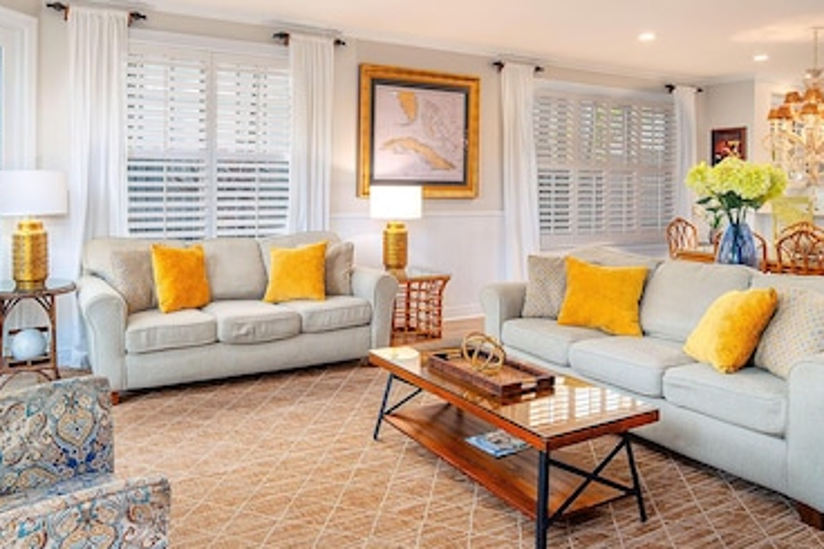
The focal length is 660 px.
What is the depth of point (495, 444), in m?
2.867
